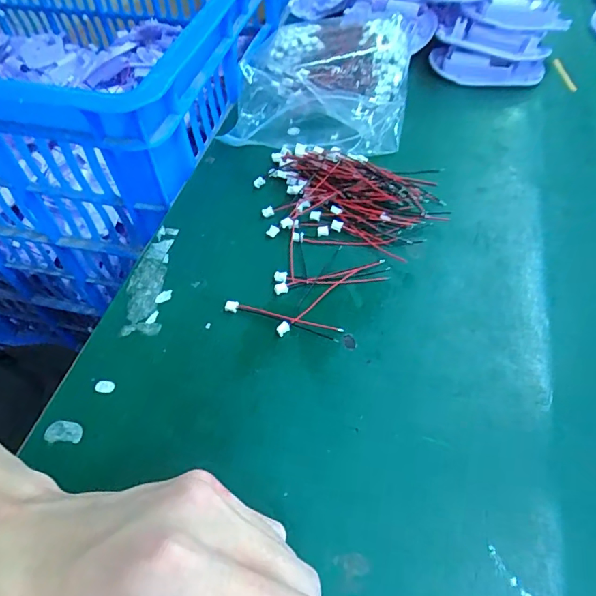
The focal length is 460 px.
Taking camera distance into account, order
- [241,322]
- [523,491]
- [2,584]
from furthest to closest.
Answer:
[241,322], [523,491], [2,584]

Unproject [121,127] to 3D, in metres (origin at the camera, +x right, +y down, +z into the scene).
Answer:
(-0.114, -0.109, 0.292)

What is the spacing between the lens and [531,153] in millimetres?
335

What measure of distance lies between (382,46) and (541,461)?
0.328m

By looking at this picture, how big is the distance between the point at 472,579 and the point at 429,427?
6.4 cm

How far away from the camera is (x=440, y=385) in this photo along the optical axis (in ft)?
0.780

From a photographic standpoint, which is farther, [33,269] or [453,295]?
[33,269]

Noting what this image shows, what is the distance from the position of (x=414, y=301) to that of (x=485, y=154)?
0.477ft

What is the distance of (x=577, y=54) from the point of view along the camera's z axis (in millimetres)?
386

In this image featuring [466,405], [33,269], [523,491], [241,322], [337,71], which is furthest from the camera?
[33,269]

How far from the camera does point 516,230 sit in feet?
0.958

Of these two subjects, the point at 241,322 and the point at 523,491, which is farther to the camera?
the point at 241,322

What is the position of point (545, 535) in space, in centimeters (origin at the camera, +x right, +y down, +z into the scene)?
(10.5, 10.1, 19.3)

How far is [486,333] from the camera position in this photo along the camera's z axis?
0.836ft

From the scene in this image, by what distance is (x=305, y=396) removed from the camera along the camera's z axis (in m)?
0.238

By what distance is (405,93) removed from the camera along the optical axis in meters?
0.378

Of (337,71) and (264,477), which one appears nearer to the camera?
(264,477)

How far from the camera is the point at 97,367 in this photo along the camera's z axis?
0.829 feet

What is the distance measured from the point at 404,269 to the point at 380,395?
0.273 ft

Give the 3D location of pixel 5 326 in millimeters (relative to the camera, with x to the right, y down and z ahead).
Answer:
(-386, 38, 600)

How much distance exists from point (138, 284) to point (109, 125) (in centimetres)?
10.3

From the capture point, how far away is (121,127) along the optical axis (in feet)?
0.954

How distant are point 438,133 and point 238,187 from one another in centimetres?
16.4
